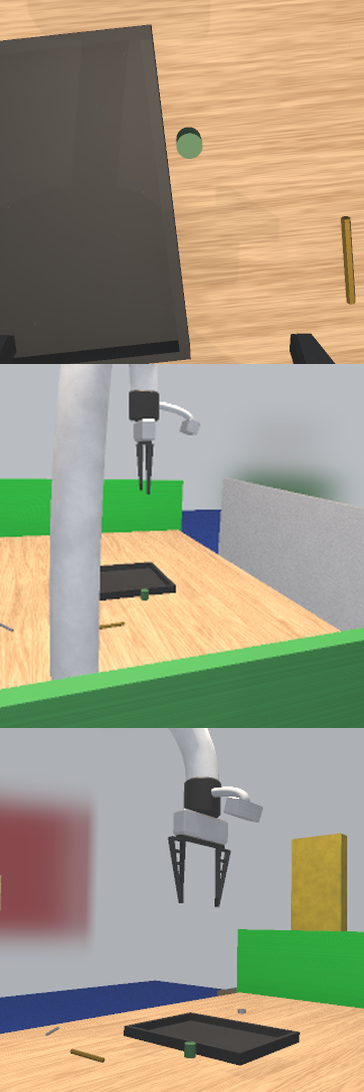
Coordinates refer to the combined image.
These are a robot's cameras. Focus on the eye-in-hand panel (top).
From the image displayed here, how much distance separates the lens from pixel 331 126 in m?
0.358

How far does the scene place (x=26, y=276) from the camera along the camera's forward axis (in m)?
0.387

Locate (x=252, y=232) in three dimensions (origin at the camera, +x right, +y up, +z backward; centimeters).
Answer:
(5.3, -3.8, -38.3)

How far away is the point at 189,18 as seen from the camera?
0.334 m

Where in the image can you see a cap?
(189,143)

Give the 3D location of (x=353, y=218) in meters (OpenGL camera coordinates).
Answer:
(0.128, -0.027, -0.381)

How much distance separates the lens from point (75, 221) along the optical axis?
374 mm

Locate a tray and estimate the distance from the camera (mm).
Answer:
[45,201], 368 mm

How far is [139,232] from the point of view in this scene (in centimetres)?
37.7

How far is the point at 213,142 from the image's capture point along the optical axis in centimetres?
36.0

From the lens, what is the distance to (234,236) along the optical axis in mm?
383

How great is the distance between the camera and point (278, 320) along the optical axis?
40.6cm
